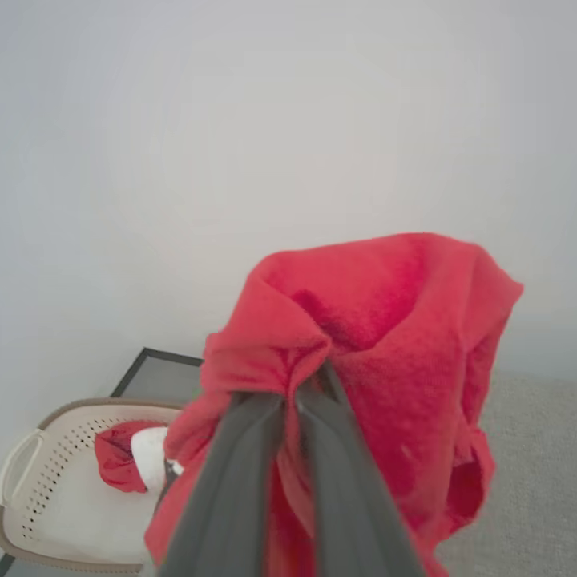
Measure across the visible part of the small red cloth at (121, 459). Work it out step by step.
Physical size ≈ 10.1 cm
Edges: (114, 486), (133, 421)
Size in pixels = √((133 - 114)² + (486 - 421)²) = 68 px
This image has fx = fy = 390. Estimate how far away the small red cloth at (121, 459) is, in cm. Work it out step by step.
Distance = focal length × physical size / size in pixels = 390 × 10.1 / 68 = 57.9 cm
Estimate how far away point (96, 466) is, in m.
0.662
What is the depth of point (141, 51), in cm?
42.9
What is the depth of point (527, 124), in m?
0.369
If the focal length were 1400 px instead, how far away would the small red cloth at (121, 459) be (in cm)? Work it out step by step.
Distance = focal length × physical size / size in pixels = 1400 × 10.1 / 68 = 207.9 cm
